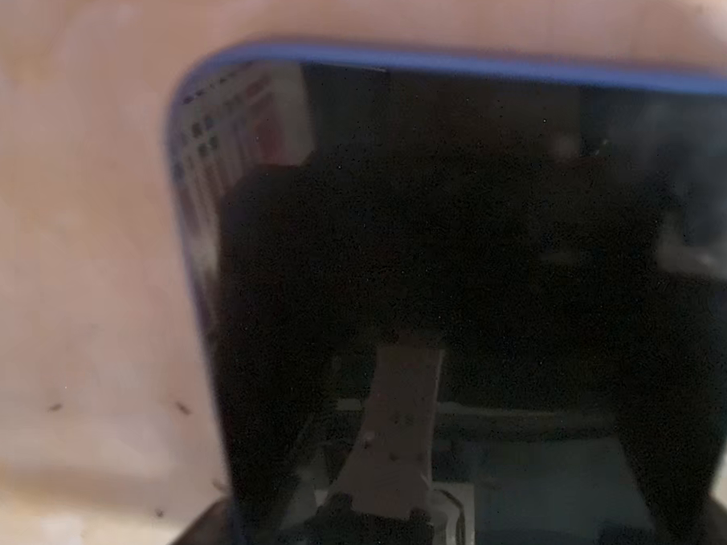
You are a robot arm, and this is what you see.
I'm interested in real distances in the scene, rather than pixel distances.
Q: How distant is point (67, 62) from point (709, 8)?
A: 3.0 inches.
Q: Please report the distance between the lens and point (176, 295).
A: 3.4 inches.
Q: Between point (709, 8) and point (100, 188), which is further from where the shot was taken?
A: Point (100, 188).
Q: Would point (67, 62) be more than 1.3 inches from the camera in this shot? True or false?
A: True.
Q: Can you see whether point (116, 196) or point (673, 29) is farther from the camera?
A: Point (116, 196).
